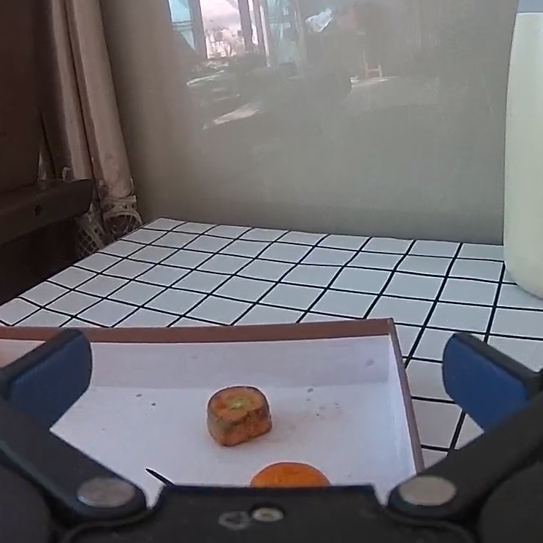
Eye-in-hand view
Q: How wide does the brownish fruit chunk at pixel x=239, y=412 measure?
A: 3.3 cm
